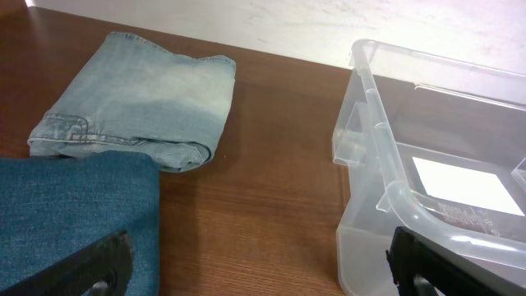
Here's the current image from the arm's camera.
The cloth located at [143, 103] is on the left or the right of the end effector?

The cloth located at [143, 103]? left.

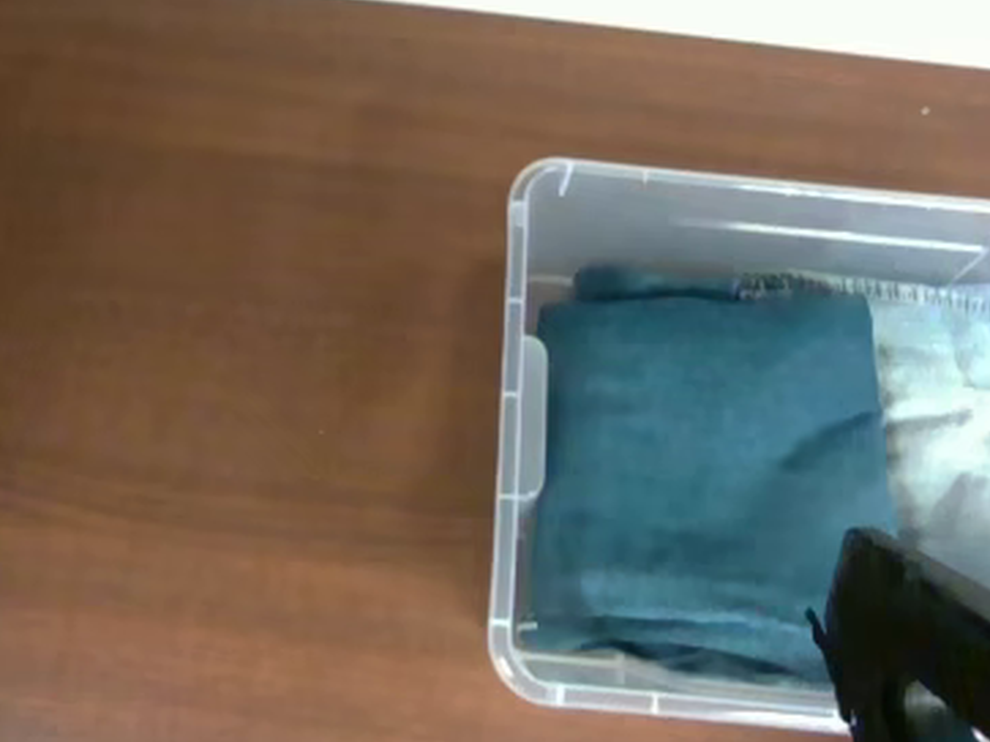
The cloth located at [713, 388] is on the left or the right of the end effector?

The cloth located at [713, 388]? right.

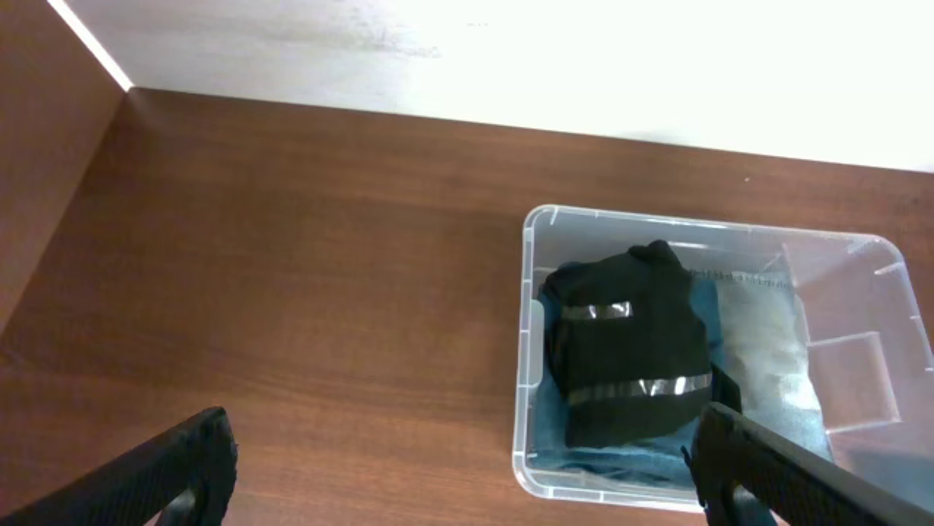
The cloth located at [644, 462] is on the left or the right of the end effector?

The cloth located at [644, 462]? right.

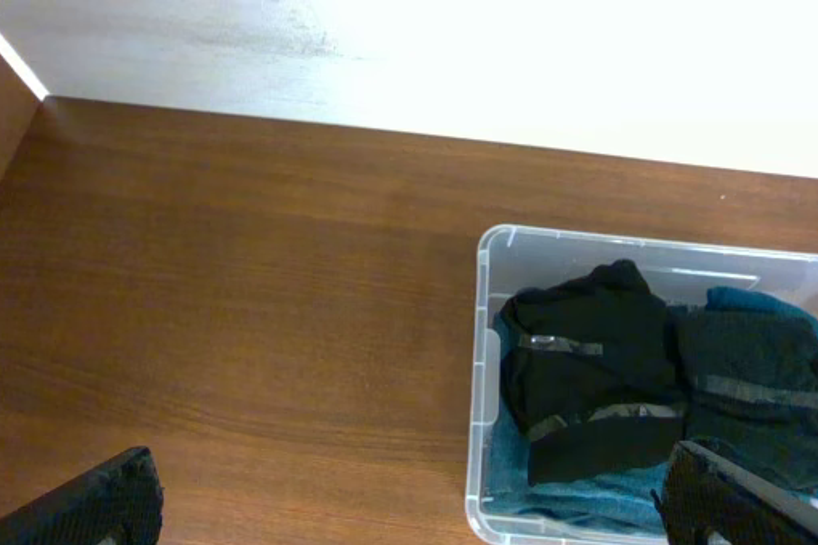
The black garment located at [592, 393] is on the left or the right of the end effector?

The black garment located at [592, 393]? right.

